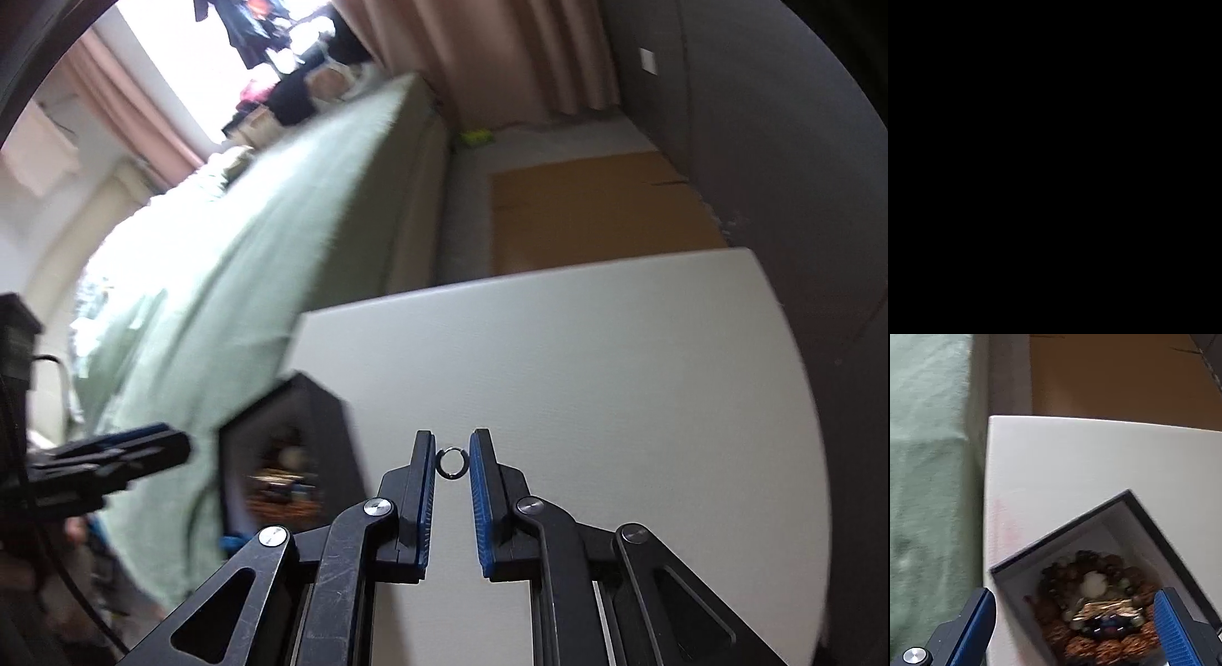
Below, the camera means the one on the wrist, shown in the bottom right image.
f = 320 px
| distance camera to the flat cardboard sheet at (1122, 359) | 99 cm |
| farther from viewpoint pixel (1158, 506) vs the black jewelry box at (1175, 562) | pixel (1158, 506) |
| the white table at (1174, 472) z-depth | 28 cm |
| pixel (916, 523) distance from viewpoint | 23 cm |
